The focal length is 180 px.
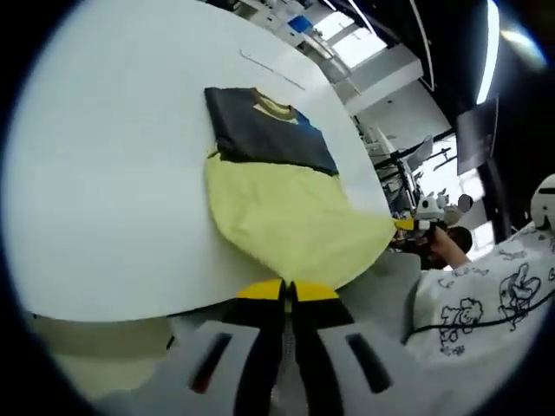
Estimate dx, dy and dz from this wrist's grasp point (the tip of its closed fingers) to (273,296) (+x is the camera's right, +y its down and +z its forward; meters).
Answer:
(-0.004, 0.003, -0.029)

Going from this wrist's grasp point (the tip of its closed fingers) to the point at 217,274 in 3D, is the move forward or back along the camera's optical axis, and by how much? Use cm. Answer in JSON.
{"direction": "forward", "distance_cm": 6.4}

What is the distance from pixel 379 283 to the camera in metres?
0.300

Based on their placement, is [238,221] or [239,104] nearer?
[238,221]

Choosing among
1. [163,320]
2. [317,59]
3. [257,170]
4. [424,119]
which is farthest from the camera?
[424,119]

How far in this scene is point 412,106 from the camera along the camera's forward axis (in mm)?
3568

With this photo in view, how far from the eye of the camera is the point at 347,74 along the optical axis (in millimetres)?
2195

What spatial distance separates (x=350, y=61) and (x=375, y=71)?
1495 millimetres

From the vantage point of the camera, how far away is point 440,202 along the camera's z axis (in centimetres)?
37.8

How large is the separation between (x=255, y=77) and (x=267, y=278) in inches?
18.57

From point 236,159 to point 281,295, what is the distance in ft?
0.684

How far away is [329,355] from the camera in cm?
4.6

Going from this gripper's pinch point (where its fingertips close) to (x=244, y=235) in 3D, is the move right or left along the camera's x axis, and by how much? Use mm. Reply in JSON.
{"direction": "left", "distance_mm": 44}

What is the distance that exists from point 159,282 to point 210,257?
68 millimetres

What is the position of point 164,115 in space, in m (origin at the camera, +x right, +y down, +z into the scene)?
(-0.174, -0.127, 0.198)

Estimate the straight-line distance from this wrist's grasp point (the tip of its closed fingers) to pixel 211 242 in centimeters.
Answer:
11.2

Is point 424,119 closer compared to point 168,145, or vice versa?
point 168,145

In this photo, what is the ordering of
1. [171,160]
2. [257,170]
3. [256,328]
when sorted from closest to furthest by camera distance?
[256,328], [171,160], [257,170]

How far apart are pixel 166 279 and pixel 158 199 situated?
0.287 feet

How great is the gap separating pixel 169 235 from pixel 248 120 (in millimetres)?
231

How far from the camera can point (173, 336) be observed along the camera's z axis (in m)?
0.125

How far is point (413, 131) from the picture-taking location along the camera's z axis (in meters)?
3.717

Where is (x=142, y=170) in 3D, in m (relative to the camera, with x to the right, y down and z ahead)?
(-0.166, -0.039, 0.162)

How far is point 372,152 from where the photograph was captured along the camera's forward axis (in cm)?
244.5

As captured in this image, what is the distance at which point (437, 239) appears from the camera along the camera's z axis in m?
0.371

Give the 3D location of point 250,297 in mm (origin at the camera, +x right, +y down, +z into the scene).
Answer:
(-20, 54, 94)
